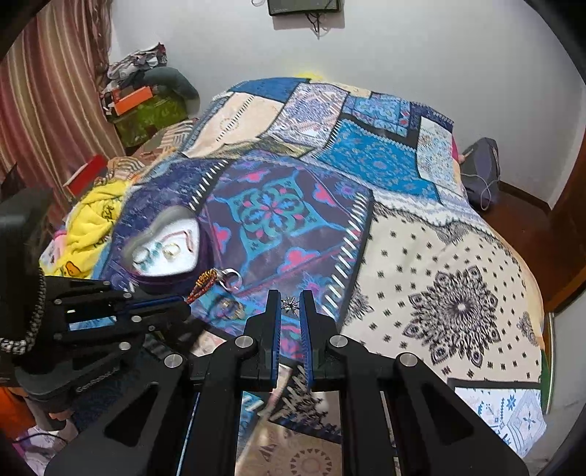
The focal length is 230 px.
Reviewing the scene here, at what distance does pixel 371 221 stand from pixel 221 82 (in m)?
1.633

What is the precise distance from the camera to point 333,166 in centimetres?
37.6

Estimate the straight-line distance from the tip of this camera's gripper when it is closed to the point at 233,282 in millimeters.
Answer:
104

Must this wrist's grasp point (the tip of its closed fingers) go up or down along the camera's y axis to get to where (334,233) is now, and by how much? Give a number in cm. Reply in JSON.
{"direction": "up", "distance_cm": 4.5}

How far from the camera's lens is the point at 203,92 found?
137.2 centimetres

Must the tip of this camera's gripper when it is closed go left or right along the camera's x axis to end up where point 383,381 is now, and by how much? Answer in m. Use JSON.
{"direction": "right", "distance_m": 0.032}

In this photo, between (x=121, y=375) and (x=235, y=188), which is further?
(x=235, y=188)

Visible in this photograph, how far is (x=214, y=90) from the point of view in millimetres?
1347

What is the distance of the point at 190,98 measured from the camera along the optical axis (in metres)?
1.384

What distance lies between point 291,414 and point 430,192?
0.437 meters

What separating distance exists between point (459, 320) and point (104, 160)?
5.020 ft

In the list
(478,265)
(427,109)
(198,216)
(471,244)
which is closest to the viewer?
(478,265)

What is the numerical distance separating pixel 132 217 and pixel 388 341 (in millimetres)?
357

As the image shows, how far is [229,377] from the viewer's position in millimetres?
61

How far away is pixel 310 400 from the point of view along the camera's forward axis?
146mm

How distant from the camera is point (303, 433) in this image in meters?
0.123

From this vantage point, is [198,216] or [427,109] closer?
[198,216]

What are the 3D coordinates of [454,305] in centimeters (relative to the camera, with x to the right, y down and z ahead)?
(14.5, 5.4, 14.9)

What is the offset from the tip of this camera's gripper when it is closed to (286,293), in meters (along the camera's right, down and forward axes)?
(0.000, 0.012, 0.080)

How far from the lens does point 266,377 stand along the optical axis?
0.066 metres

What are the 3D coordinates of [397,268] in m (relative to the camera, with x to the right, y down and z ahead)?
(0.109, 0.026, 0.202)

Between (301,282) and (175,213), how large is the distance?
16.0 centimetres

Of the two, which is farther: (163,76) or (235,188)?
(163,76)

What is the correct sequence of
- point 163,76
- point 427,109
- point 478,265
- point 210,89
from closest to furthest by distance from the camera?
point 478,265 < point 427,109 < point 163,76 < point 210,89

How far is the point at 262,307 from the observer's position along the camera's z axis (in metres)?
0.204

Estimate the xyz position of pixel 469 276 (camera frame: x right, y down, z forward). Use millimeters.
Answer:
(175, 33, 161)
